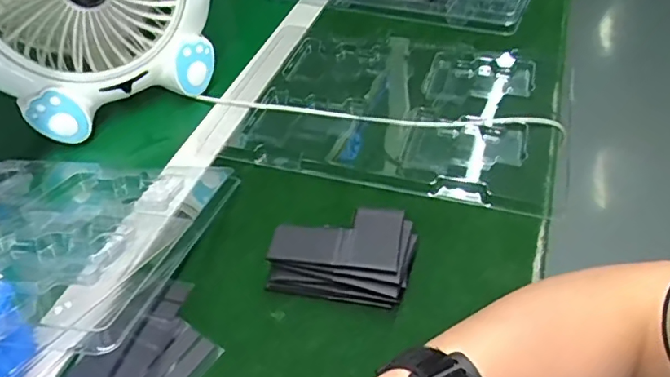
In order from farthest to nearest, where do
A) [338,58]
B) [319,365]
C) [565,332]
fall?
[338,58]
[319,365]
[565,332]

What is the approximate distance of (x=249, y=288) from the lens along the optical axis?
1.351 feet

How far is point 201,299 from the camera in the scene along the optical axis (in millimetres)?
408

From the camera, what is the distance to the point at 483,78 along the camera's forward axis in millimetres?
635

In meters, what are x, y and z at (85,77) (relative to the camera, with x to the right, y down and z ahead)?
(-0.251, -0.112, 0.538)

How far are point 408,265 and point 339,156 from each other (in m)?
0.154

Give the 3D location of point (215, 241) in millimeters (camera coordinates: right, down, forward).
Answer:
(-101, 45, 453)

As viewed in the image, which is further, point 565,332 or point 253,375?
point 253,375

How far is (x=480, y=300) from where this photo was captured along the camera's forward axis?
388mm

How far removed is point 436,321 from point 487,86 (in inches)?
13.38

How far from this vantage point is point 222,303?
403 mm

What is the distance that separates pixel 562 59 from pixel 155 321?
61.0cm

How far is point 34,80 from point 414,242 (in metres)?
0.391

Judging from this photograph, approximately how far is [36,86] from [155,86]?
0.424ft

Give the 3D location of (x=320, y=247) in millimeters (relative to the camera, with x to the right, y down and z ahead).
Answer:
(-11, 44, 396)

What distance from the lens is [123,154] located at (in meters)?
0.609

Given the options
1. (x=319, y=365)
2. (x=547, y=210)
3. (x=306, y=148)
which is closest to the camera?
(x=319, y=365)

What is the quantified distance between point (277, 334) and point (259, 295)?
3.8 cm

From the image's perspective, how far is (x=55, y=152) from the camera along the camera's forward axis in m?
0.580

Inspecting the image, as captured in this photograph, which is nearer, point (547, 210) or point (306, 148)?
point (547, 210)

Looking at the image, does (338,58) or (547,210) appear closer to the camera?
(547,210)

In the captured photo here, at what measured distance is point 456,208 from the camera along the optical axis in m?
0.462

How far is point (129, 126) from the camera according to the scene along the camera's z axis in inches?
24.04
